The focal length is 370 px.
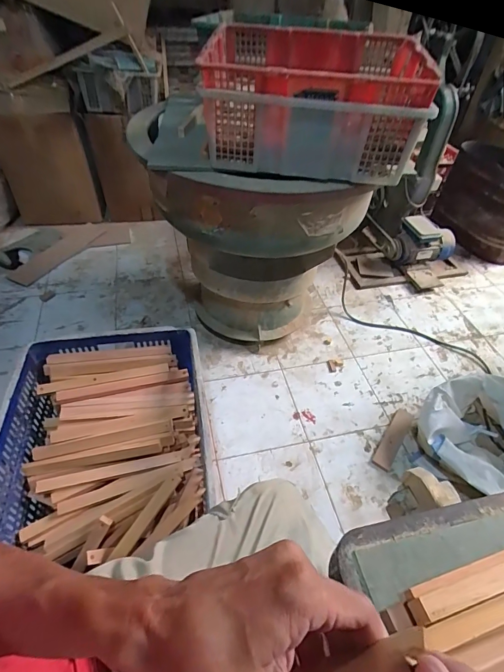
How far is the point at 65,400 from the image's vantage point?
0.884m

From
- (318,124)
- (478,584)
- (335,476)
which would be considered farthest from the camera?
(335,476)

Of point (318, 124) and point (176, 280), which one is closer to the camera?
point (318, 124)

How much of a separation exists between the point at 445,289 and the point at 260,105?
1.378 meters

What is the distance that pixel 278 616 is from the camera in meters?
0.168

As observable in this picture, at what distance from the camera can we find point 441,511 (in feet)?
1.307

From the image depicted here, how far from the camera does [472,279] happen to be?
1848 mm

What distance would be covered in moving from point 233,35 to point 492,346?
1.455 meters

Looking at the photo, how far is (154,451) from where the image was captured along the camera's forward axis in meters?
0.840

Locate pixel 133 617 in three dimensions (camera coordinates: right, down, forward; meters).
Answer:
(-0.057, 0.136, 0.178)

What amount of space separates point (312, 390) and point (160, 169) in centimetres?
86.6

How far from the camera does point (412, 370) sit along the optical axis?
1416 mm

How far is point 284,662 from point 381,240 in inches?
81.47

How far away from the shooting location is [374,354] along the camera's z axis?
1.467m

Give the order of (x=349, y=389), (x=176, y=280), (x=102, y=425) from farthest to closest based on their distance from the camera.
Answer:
(x=176, y=280) → (x=349, y=389) → (x=102, y=425)

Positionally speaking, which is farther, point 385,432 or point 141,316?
point 141,316

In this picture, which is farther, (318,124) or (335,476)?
(335,476)

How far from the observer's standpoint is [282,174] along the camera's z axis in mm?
855

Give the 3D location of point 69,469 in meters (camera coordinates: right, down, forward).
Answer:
(-0.414, 0.303, 0.834)

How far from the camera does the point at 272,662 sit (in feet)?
0.540

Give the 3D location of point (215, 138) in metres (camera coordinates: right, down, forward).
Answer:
(-0.080, -0.436, 0.814)

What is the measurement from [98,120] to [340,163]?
162.5 centimetres

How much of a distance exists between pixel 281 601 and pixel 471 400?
4.137 feet
